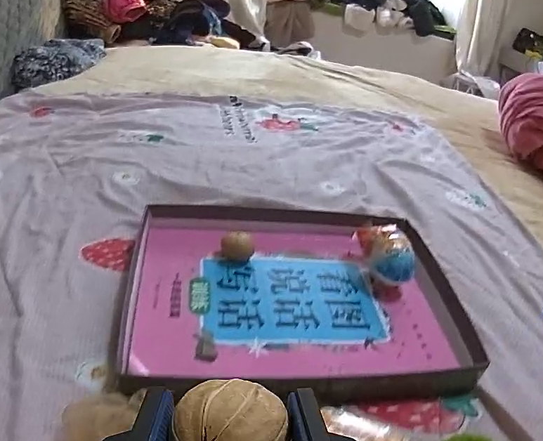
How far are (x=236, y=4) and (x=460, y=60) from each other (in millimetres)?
1548

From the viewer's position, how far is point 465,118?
1.196m

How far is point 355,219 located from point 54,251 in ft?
1.100

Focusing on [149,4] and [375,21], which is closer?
[149,4]

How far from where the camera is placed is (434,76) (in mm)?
2868

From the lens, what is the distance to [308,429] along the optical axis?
0.094 metres

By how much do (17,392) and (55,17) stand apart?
1539 mm

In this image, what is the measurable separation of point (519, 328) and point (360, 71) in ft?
4.246

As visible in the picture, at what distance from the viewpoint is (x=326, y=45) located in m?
2.710

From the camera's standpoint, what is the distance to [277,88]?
1112mm

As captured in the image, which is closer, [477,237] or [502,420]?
[502,420]

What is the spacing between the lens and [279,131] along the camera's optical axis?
76.1 centimetres

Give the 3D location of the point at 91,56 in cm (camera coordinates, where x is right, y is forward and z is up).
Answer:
(-55.0, 122.7, 54.0)

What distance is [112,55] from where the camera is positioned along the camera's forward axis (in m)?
1.388

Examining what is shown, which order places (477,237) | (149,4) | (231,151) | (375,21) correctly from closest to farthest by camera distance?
1. (477,237)
2. (231,151)
3. (149,4)
4. (375,21)

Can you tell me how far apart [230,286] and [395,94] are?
3.523 feet

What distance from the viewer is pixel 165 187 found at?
53.4cm

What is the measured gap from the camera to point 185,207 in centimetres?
46.4

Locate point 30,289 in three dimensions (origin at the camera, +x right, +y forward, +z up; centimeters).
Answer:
(-22.3, 35.4, -5.9)

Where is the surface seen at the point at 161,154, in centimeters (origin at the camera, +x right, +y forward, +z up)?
(-15.7, 61.0, 9.8)

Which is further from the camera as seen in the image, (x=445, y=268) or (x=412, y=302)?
(x=445, y=268)

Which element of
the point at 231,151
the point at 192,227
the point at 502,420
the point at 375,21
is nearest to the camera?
the point at 502,420

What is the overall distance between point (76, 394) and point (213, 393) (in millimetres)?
226
